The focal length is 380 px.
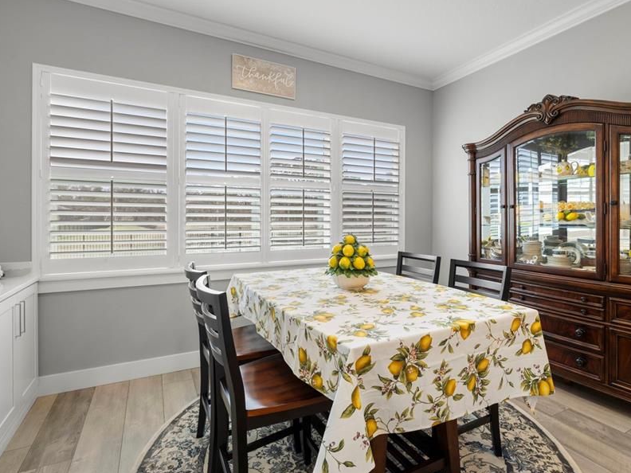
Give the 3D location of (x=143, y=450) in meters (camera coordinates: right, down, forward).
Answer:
(-0.88, 1.10, 2.04)

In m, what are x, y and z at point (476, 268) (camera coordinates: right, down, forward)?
(0.97, 0.19, 2.22)

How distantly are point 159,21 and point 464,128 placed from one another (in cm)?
287

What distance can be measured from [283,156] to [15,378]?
2.34m

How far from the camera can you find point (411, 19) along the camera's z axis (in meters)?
2.82

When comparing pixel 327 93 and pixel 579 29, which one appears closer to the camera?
pixel 579 29

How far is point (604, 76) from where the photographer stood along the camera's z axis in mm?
2539

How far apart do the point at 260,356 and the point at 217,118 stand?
6.77 ft

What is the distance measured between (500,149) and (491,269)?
137cm

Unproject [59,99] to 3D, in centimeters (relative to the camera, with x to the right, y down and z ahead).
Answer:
(-173, -94, 265)

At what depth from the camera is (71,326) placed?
9.01ft

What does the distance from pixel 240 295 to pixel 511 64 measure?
3.04m

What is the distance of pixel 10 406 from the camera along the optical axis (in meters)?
2.15

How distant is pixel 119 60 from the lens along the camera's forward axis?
109 inches

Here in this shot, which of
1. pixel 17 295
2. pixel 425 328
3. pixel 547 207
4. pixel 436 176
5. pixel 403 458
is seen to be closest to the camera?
pixel 425 328

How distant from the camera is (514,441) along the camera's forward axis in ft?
6.52

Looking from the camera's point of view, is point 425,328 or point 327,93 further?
point 327,93

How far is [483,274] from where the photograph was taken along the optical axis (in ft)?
8.37

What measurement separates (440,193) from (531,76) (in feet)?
4.63

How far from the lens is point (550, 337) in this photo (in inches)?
101

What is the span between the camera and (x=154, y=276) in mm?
2943

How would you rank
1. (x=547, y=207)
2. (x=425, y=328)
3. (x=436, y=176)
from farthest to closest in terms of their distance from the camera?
1. (x=436, y=176)
2. (x=547, y=207)
3. (x=425, y=328)

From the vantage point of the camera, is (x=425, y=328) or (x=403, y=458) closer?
(x=425, y=328)
